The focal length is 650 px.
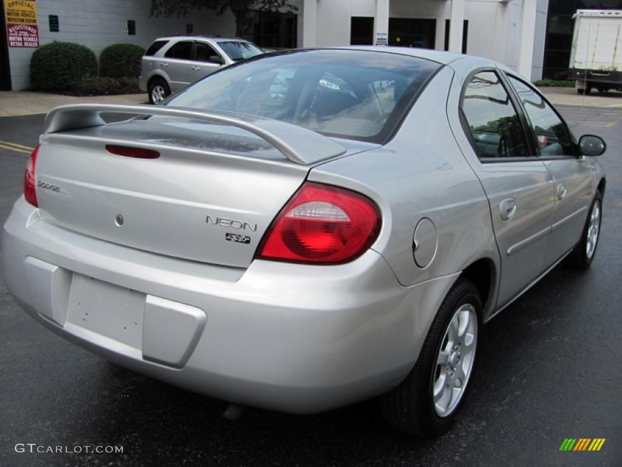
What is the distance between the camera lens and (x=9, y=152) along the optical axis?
9984mm

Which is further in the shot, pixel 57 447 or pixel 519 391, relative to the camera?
pixel 519 391

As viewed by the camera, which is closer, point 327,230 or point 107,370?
point 327,230

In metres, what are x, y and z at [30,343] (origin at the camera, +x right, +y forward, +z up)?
(-1.57, 3.60, -0.61)

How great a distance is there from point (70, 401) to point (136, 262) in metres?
1.07

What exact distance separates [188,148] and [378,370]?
105 centimetres

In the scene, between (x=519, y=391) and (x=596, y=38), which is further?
(x=596, y=38)

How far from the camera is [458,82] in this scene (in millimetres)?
3139

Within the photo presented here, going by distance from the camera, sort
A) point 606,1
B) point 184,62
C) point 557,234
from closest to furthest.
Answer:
point 557,234
point 184,62
point 606,1

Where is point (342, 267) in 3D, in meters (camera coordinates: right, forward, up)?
(0.11, 2.16, -0.11)

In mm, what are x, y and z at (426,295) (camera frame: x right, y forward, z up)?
(432, 2424, -234)

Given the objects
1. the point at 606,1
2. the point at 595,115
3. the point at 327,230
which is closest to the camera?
the point at 327,230

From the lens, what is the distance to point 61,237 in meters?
2.59

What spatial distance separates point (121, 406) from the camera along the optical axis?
2992 millimetres

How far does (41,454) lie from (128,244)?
3.16ft

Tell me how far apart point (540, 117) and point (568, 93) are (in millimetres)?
26908

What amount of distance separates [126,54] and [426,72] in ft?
64.8

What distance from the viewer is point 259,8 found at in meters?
26.9

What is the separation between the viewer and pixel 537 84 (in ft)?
106

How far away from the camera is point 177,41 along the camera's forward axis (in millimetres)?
16594

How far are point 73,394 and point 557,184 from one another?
2.86 m

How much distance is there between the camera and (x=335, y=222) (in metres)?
2.18

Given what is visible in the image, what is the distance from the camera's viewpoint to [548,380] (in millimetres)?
3340
